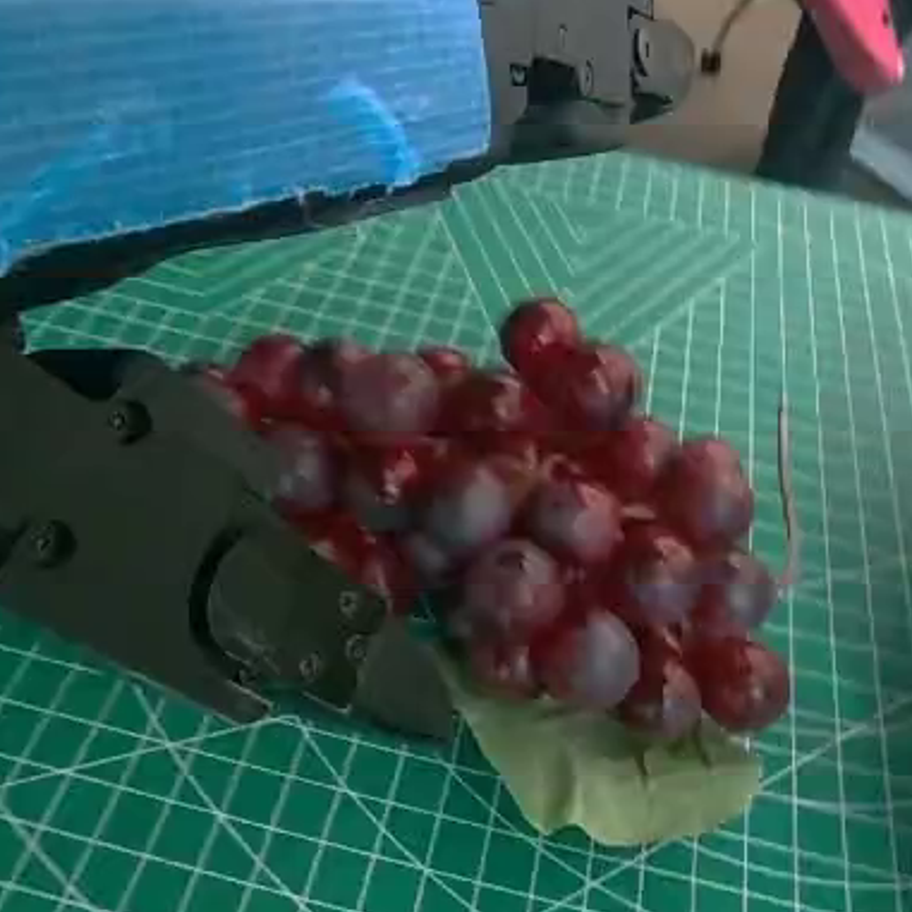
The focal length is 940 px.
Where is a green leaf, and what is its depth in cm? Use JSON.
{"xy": [570, 767], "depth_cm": 17.8}
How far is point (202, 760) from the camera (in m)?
0.186
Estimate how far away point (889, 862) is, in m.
0.187
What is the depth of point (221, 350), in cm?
27.0
